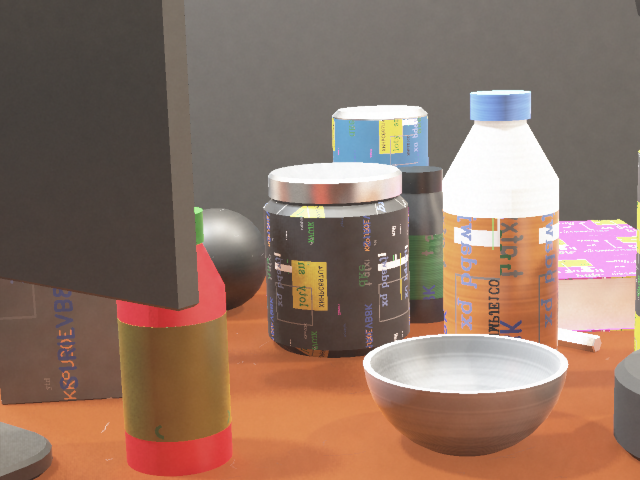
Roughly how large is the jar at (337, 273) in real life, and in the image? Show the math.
Physical size ≈ 11.4 cm
Opposite edges: (333, 163), (341, 357)
Size in the image = √((341 - 333)² + (357 - 163)²) = 194 px
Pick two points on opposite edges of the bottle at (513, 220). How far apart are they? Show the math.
Physical size ≈ 5.7 cm
Opposite edges: (443, 220), (558, 220)
Size in the image = 558 - 443 = 115 px
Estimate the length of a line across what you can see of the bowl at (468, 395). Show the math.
Physical size ≈ 7.8 cm
Opposite edges: (372, 395), (559, 395)
Size in the image = 559 - 372 = 187 px
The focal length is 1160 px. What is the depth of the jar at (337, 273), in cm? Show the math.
Distance from the camera = focal length · physical size / size in the image = 1160 · 11.4 / 194 = 68.2 cm
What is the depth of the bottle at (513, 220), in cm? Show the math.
Distance from the camera = focal length · physical size / size in the image = 1160 · 5.7 / 115 = 57.5 cm
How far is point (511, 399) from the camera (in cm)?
46.7
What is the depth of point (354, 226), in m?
0.625
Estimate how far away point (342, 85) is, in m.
1.171
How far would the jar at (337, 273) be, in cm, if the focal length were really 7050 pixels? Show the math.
Distance from the camera = focal length · physical size / size in the image = 7050 · 11.4 / 194 = 414.3 cm
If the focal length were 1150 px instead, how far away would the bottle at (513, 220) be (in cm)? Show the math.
Distance from the camera = focal length · physical size / size in the image = 1150 · 5.7 / 115 = 57.0 cm
